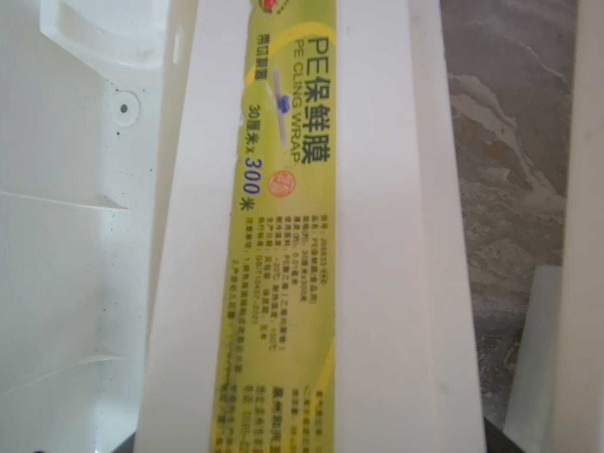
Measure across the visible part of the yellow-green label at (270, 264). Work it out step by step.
Physical size ≈ 2.7 cm
Endpoints: (227, 264), (333, 265)
Apparent size = √((333 - 227)² + (265 - 264)²) = 106 px
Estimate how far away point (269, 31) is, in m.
0.086
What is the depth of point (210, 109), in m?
0.083
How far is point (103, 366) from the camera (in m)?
0.189
